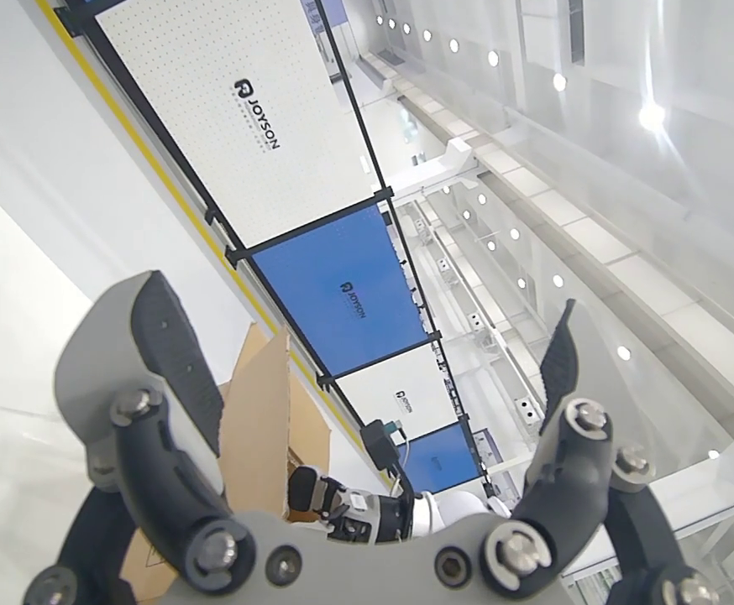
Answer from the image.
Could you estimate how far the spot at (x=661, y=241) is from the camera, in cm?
about 709.2 cm
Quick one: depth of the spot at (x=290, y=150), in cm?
about 234.1 cm
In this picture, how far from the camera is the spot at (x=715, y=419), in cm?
about 622.1 cm
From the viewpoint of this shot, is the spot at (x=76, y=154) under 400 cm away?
yes
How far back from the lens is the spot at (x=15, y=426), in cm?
about 39.4 cm
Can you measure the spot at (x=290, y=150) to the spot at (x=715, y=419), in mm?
about 7695 mm
